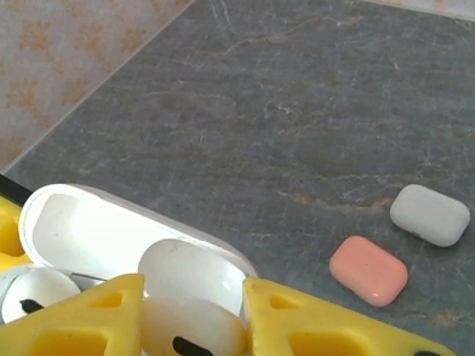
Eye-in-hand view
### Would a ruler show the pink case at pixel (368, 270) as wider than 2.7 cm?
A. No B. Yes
B. Yes

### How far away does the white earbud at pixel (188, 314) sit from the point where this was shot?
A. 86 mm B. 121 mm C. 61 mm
A. 86 mm

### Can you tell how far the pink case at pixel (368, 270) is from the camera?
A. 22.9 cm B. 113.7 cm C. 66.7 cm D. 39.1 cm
D. 39.1 cm

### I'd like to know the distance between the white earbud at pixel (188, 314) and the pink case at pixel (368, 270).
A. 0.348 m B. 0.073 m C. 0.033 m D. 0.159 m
A. 0.348 m

